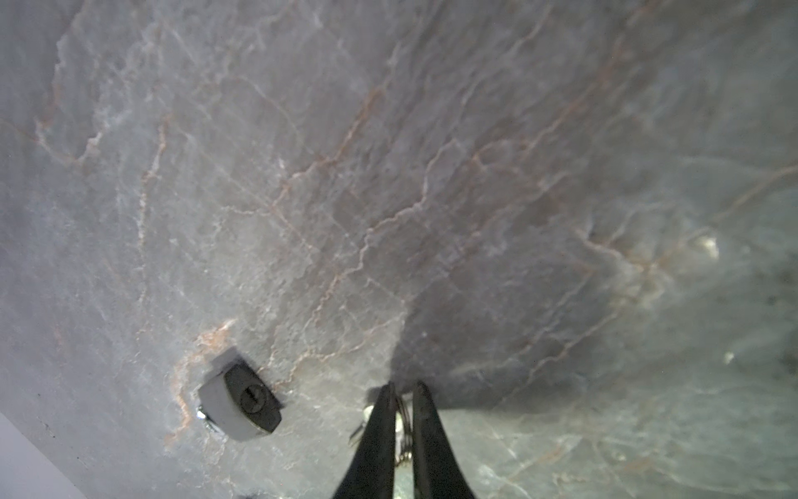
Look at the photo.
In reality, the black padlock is 0.030 m wide.
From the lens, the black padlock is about 0.116 m away.
